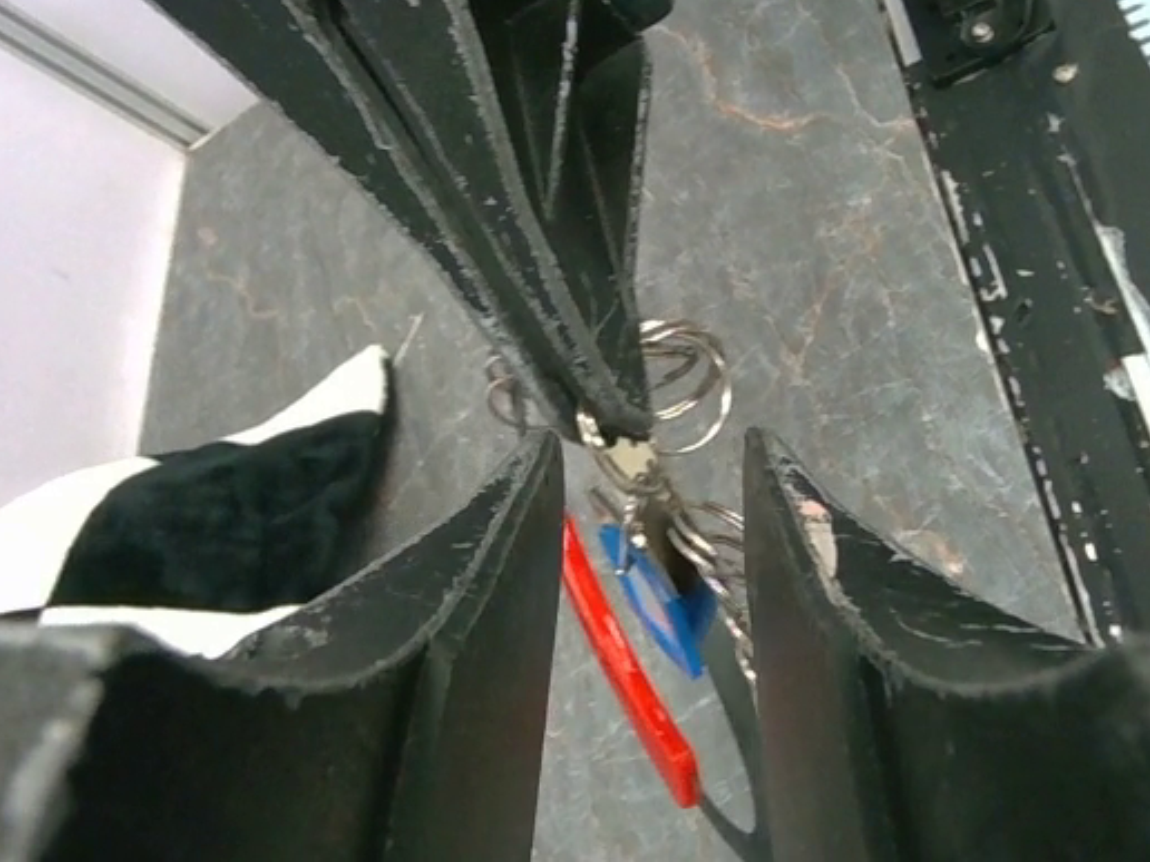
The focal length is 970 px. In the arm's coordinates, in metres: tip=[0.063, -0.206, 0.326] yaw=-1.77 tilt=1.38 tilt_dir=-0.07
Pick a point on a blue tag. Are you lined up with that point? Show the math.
Blue tag: at (676, 615)
Where the gripper would land if it went straight down: (1074, 668)
Offset right in the image: about -0.011 m
Offset up in the image: about -0.021 m, after correcting for the viewing angle (in raw pixels, the point is above the landing spot)
Image right, in the arm's axes = (cos(yaw), sin(yaw)) = (cos(-1.77), sin(-1.77)) = (-0.198, -0.980)
Image up, in the arm's axes = (-sin(yaw), cos(yaw)) = (0.980, -0.198)
Move = offset right * image right + offset up * image up = -0.011 * (-0.198, -0.980) + (-0.021) * (0.980, -0.198) = (-0.018, 0.015) m
Goal = tip + move = (0.063, -0.206) + (-0.018, 0.015) = (0.045, -0.191) m
Distance to move = sqrt((-0.018)^2 + 0.015^2) = 0.023 m
Lined up (within 0.02 m)? 0.023 >= 0.02, so no
